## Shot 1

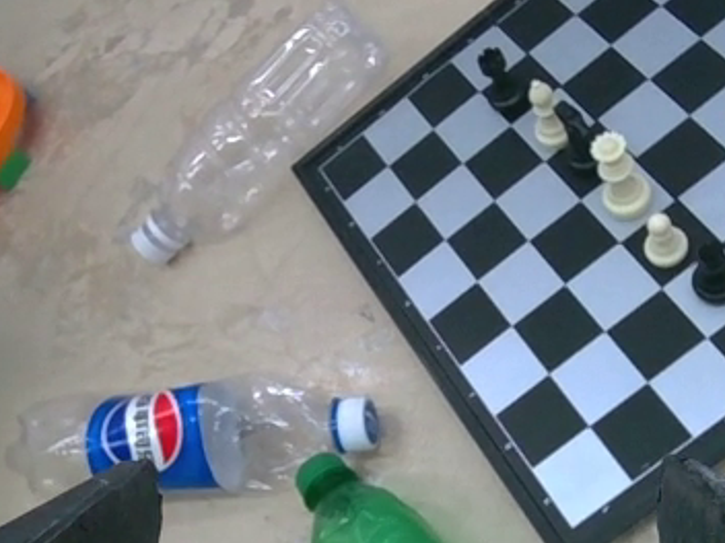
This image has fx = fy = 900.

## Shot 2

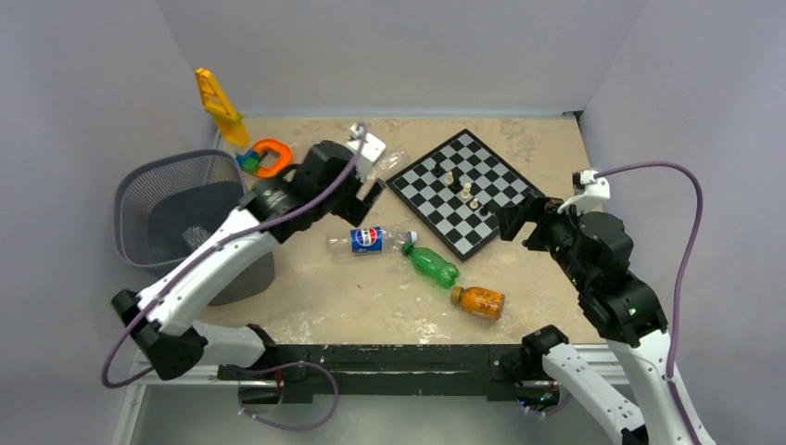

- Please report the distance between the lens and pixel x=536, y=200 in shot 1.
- Along the camera's viewing axis, pixel x=536, y=200 in shot 1 is 19.6 inches out.
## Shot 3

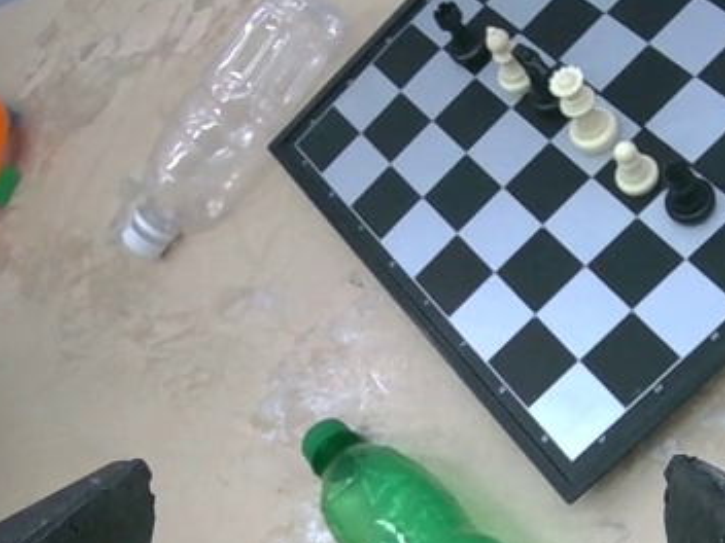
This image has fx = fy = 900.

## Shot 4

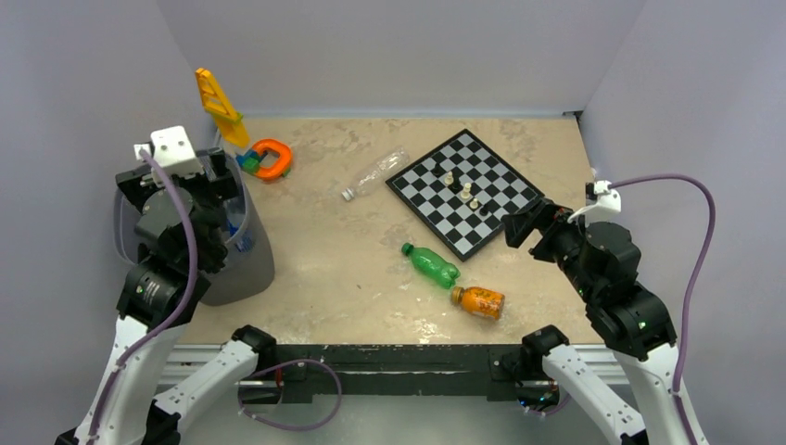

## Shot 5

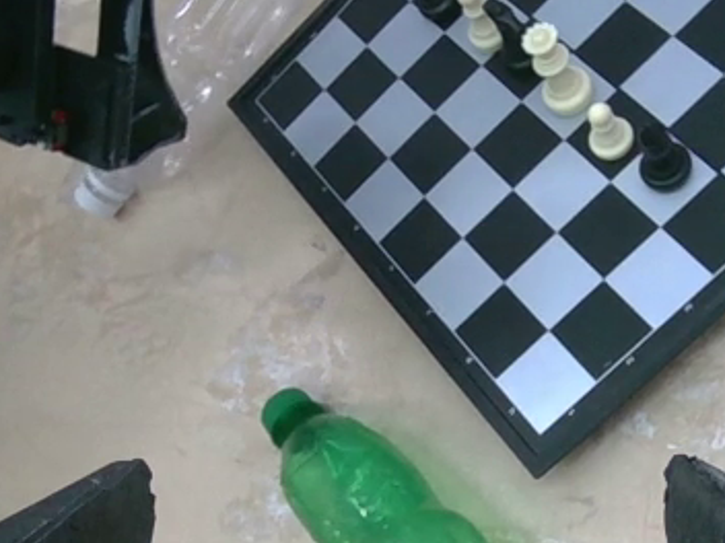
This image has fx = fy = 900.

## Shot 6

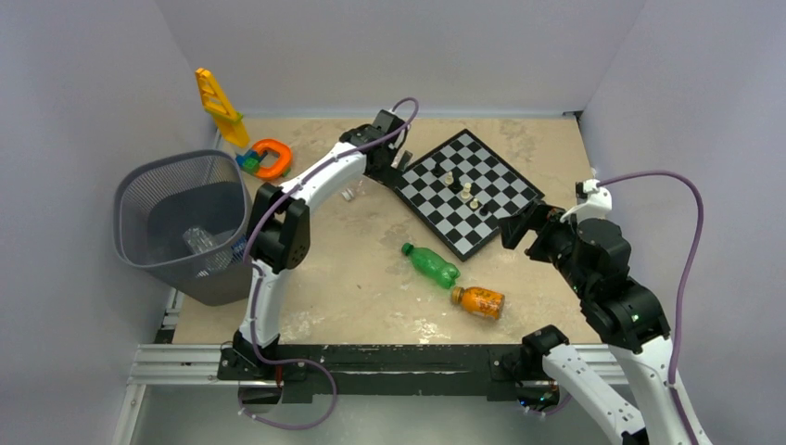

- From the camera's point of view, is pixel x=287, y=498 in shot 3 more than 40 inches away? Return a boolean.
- false
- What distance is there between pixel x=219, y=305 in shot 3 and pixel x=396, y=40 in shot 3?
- As the crow flies, pixel x=219, y=305 in shot 3 to pixel x=396, y=40 in shot 3 is 8.1 inches.
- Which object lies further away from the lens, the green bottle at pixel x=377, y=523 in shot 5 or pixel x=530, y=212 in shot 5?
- Between the green bottle at pixel x=377, y=523 in shot 5 and pixel x=530, y=212 in shot 5, the greater distance from the camera belongs to pixel x=530, y=212 in shot 5.
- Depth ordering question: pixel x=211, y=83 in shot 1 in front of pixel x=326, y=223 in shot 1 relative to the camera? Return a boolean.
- false
